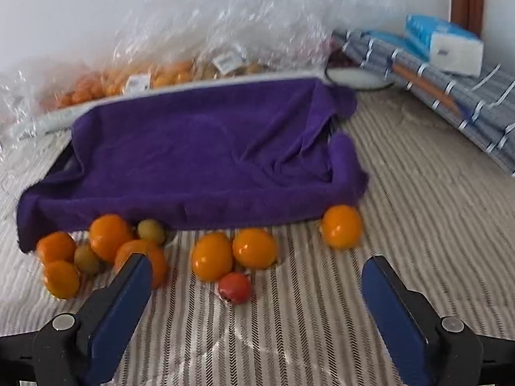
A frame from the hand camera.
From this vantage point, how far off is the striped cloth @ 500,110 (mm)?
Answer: 292 millimetres
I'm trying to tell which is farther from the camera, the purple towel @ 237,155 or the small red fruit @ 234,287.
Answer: the purple towel
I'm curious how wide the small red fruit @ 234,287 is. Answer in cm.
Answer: 2.5 centimetres
